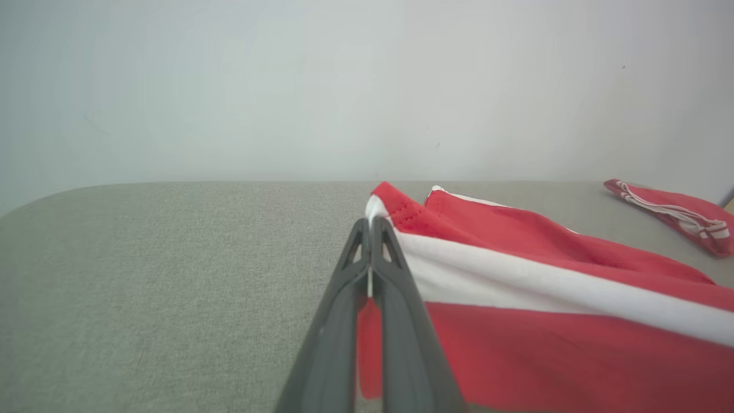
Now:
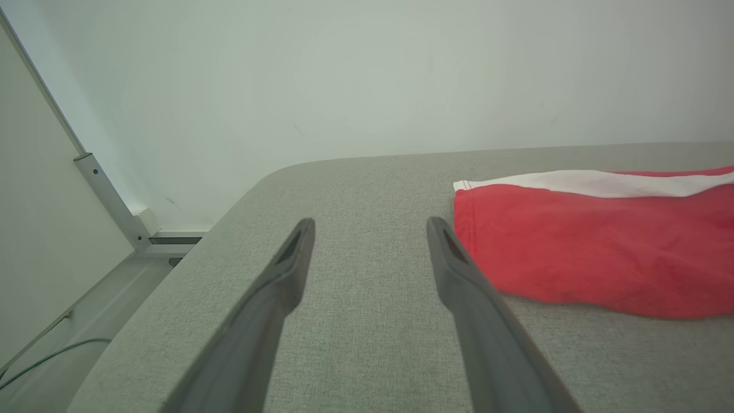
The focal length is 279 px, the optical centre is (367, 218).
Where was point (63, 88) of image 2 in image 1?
out of view
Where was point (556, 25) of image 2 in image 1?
[444, 47]
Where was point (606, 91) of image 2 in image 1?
[483, 126]
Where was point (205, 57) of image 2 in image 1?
out of view
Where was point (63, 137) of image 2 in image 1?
out of view
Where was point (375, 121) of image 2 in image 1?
[226, 127]
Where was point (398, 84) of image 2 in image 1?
[258, 82]
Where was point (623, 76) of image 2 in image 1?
[498, 113]
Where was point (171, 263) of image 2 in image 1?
out of view
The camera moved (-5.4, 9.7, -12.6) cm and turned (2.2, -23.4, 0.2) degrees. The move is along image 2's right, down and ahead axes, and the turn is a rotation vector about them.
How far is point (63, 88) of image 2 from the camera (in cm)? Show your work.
Match in image 1: out of view, so can't triangulate
Estimated depth ≈ 71.6 cm
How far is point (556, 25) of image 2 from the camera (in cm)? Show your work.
Match in image 1: (444, 47)
Lens distortion: too large to triangulate
Estimated depth ≈ 53.0 cm
